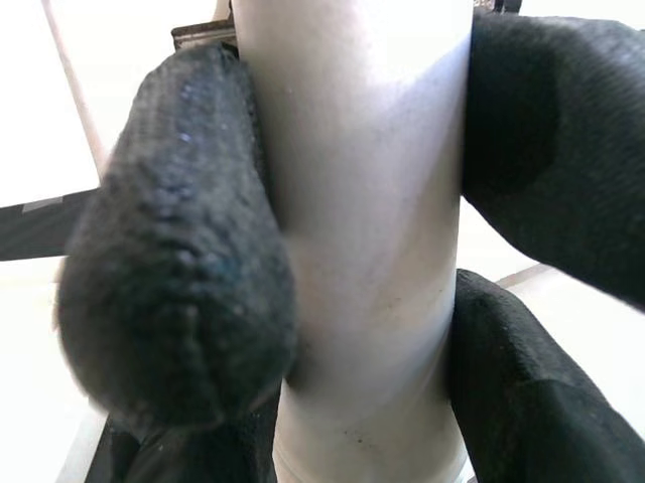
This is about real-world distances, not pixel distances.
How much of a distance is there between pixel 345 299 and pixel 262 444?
2.7 centimetres

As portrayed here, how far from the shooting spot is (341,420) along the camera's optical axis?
74 mm

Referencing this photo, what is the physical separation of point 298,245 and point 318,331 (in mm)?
15

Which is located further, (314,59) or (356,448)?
(356,448)

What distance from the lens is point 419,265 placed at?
63 mm

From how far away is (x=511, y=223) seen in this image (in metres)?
0.062

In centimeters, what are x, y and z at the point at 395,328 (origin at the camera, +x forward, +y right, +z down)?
(6.5, 1.1, 1.4)

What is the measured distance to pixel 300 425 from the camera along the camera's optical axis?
8.0cm

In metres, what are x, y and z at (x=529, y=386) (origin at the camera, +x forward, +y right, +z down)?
(0.056, 0.027, 0.020)

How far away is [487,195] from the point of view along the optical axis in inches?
2.47

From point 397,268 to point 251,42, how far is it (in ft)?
0.125

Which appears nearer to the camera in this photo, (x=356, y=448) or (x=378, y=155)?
(x=378, y=155)

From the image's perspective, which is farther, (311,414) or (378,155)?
(311,414)

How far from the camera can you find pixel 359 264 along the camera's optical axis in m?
0.061

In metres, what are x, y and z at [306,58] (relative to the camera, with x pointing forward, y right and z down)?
(0.053, -0.003, -0.023)

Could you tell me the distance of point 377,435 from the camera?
0.075 meters

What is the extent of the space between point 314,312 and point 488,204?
0.105 feet

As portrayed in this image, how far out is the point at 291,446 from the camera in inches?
3.33

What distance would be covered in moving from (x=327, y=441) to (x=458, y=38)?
0.234 ft

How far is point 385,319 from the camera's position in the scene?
0.065 metres

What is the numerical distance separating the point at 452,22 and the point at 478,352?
50 millimetres
